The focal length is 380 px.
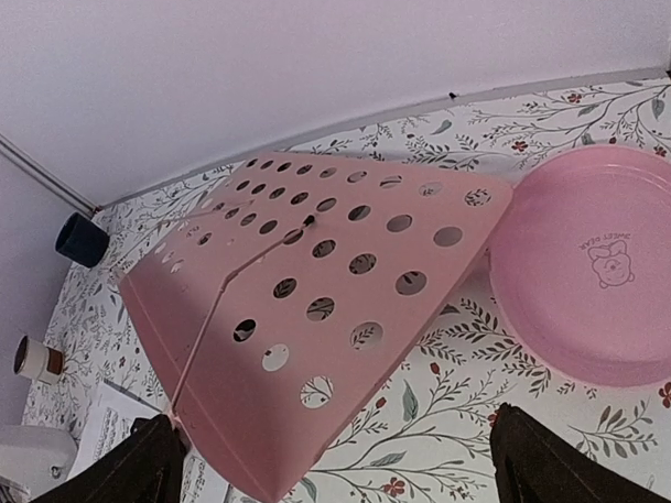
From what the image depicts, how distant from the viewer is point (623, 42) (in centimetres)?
28.5

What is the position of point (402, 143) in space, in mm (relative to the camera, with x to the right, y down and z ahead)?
(74, -119, 399)

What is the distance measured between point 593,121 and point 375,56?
251mm

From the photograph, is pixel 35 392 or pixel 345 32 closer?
pixel 345 32

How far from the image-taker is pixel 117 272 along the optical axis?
581 mm

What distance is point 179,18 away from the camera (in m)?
0.371

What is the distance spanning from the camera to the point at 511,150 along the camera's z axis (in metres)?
0.327

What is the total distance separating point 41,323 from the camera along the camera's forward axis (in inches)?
27.60

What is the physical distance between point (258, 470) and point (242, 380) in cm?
6.9

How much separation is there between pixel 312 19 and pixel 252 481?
16.68 inches

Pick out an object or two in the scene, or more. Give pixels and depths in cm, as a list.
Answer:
- tray [595,274]: 23.5 cm

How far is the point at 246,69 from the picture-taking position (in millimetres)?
438

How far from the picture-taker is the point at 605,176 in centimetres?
25.4

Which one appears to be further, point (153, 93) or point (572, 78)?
point (153, 93)

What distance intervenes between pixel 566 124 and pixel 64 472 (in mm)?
770

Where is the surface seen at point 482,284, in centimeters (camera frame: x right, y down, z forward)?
(11.7, 2.7, 28.4)

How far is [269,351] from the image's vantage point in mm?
232

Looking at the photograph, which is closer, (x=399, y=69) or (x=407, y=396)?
(x=407, y=396)
